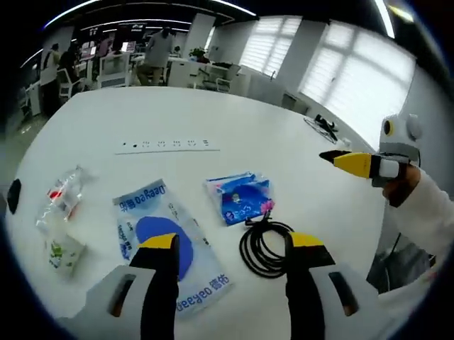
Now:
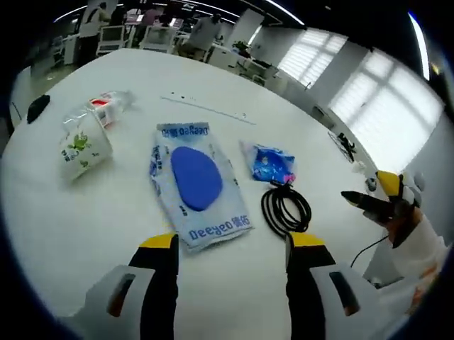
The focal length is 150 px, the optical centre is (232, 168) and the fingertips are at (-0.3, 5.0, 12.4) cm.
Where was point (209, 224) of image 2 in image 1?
[190, 294]
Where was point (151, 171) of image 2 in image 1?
[123, 253]
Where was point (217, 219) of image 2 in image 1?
[195, 287]
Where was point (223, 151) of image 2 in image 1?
[185, 207]
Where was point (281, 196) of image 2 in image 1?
[261, 233]
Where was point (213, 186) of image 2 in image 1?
[184, 254]
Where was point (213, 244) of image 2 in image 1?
[197, 312]
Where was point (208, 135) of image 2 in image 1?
[165, 193]
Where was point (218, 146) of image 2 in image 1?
[179, 203]
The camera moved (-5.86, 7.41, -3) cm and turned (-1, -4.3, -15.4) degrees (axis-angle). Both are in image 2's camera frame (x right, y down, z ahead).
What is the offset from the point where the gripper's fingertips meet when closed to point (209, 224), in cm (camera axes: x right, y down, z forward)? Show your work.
In image 1: (190, 294)
Lens distortion: too large to triangulate
Depth by eye: about 17.9 cm
Right of the camera: about -2.8 cm
Down from the camera: about 7.1 cm
From the fingertips = (right, down, depth) - fingertips = (-2.8, 7.1, 17.9) - (-0.3, 5.0, 12.4) = (-2.5, 2.1, 5.5) cm
Between the fingers? no
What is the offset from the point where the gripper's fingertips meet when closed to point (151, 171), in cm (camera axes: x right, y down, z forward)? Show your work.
In image 1: (123, 253)
Lens distortion: too large to triangulate
Depth by eye: about 19.5 cm
Right of the camera: about -11.7 cm
Down from the camera: about 0.3 cm
From the fingertips = (right, down, depth) - fingertips = (-11.7, 0.3, 19.5) - (-0.3, 5.0, 12.4) = (-11.4, -4.7, 7.1) cm
Between the fingers? no
